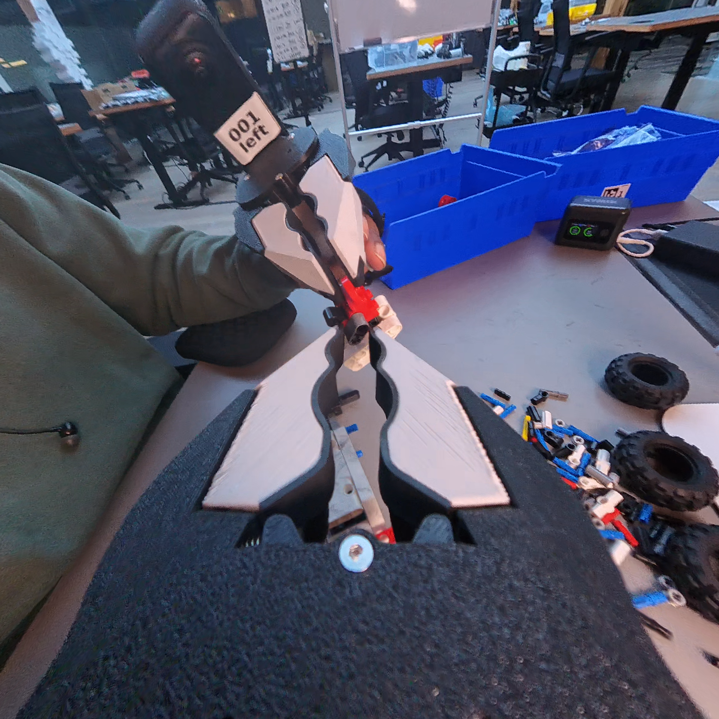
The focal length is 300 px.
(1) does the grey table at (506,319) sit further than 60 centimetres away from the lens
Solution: No
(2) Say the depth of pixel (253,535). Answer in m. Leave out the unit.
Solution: 0.060
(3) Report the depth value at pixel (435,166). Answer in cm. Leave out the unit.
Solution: 55.9
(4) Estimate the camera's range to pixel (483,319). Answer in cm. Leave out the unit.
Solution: 37.7
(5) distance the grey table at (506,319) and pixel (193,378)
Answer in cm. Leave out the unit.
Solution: 39.5
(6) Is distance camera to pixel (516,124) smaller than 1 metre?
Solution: No
